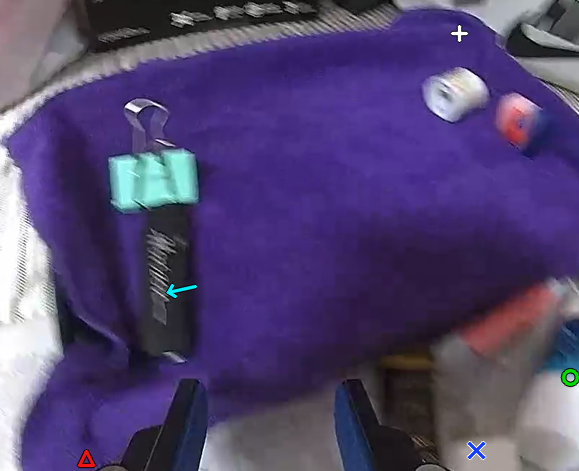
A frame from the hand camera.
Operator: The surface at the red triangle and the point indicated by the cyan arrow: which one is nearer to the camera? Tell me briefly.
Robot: Looks like the surface at the red triangle.
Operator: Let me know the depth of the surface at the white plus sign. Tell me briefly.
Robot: Depth: 317mm.
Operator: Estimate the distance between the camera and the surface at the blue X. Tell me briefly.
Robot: I'd estimate 137mm.
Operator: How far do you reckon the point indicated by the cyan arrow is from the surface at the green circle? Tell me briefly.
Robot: Estimated: 173mm.
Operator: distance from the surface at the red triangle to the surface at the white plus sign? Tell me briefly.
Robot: It's about 370mm.
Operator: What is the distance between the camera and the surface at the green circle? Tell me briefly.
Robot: I'd say 147mm.
